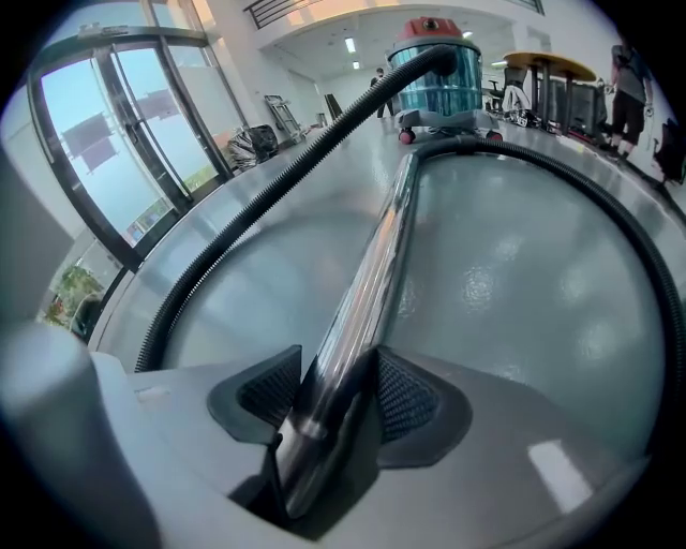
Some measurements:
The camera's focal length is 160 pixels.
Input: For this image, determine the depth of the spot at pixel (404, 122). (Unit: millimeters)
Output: 390
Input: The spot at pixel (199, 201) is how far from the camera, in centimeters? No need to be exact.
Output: 148
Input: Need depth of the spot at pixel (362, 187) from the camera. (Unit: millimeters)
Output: 297
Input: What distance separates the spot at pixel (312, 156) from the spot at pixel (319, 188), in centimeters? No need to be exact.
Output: 10
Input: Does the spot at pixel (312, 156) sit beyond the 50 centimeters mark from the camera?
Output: nope
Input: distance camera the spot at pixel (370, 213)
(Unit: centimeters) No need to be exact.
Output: 23
